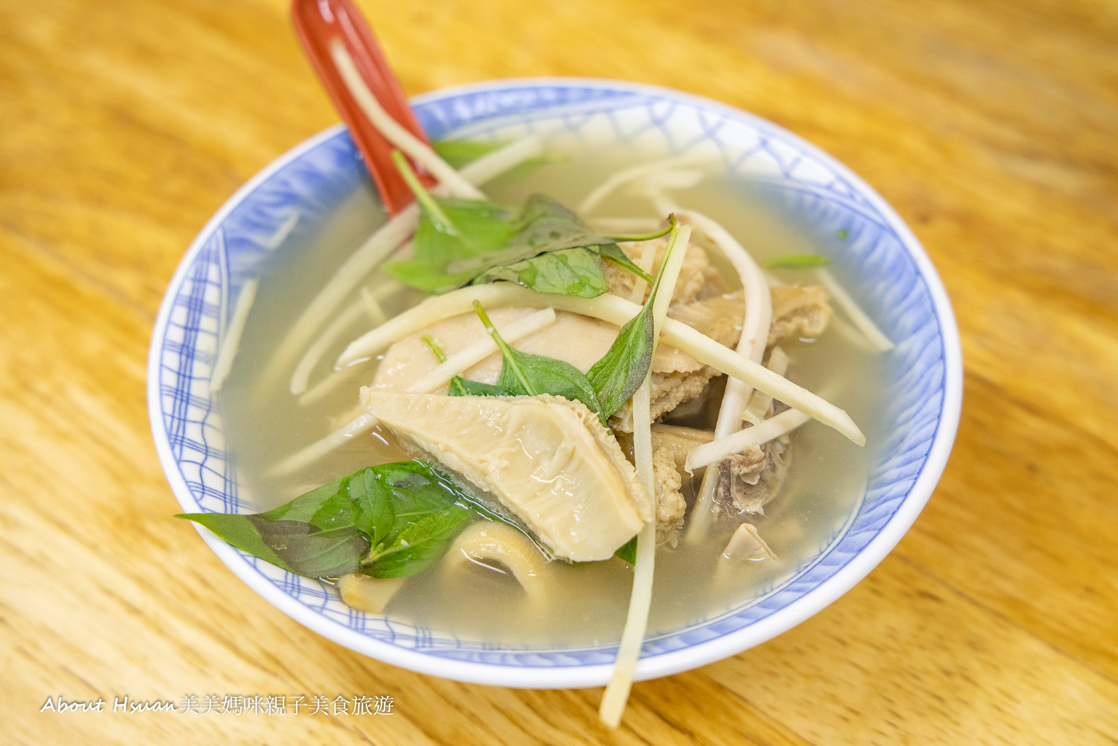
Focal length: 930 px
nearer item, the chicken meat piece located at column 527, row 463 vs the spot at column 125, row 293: chicken meat piece located at column 527, row 463
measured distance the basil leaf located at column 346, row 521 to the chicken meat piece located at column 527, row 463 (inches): 1.4
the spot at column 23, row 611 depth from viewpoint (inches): 7.7
